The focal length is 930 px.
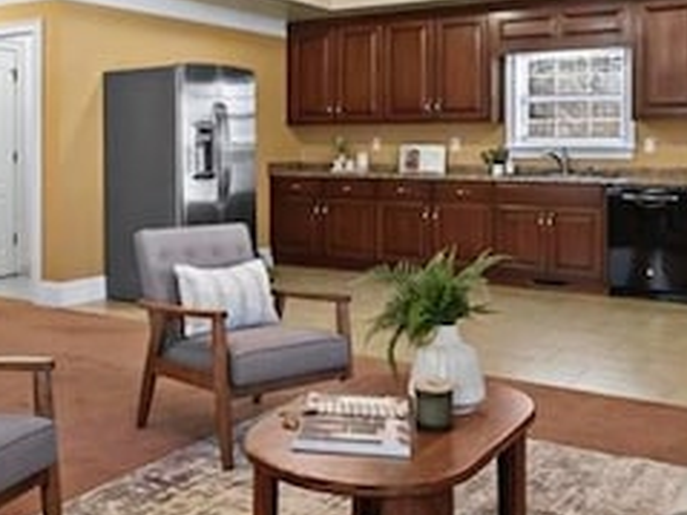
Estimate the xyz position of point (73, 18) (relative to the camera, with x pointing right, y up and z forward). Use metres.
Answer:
(-2.04, 1.80, 6.65)

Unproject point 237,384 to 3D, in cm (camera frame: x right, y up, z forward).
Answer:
(-42, -48, 361)

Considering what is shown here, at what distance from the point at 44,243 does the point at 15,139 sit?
4.58 ft

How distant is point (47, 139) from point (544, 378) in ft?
13.1

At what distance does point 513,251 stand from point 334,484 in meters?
5.69

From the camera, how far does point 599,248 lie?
7.37 metres

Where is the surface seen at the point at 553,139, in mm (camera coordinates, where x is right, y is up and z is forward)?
(1752, 1027, 8071)

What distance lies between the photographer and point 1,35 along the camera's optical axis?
22.6 feet

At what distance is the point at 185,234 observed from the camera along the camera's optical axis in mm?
4172

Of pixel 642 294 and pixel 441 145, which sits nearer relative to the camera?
pixel 642 294

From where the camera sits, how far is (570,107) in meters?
7.99

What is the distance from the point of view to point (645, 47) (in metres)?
7.37

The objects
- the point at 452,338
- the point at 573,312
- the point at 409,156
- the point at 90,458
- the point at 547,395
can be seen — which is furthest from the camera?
the point at 409,156

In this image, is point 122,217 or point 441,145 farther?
point 441,145

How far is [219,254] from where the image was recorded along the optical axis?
4.29 m

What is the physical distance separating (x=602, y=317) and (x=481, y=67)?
254 centimetres

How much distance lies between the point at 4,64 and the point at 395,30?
348cm

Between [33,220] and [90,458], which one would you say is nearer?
[90,458]

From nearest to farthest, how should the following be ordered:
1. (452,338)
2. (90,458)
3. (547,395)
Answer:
(452,338)
(90,458)
(547,395)

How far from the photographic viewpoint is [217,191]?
22.7 feet

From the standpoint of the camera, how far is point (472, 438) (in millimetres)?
2566

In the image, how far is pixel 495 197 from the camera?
305 inches

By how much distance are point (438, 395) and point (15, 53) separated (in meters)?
6.15
